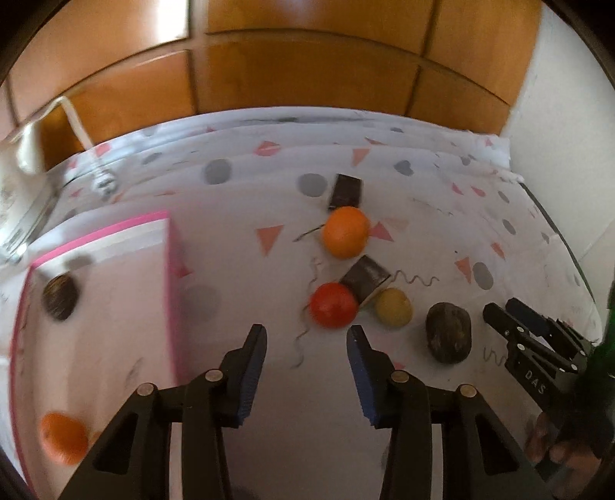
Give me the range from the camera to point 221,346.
13.7 cm
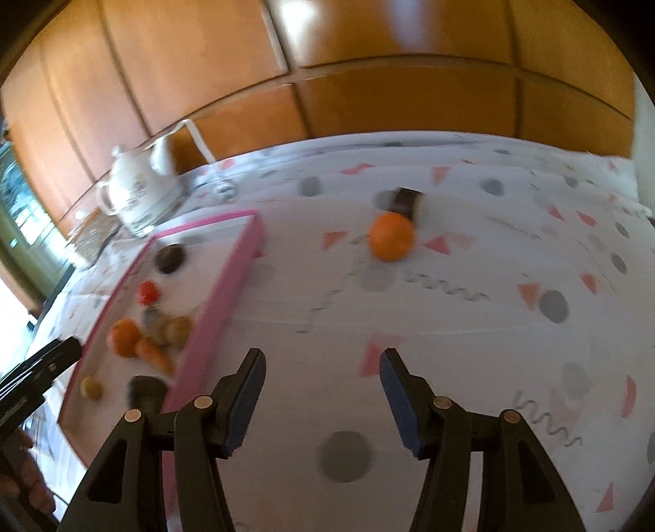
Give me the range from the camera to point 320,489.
10.6 cm
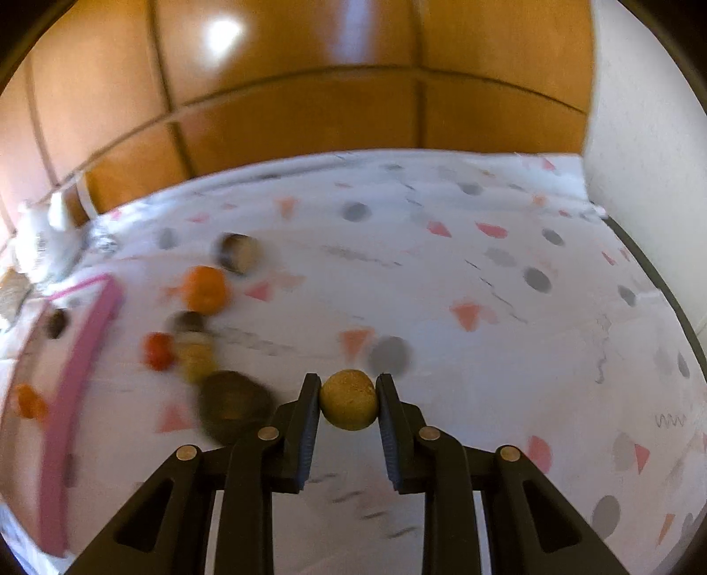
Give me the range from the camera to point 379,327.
18.8 cm
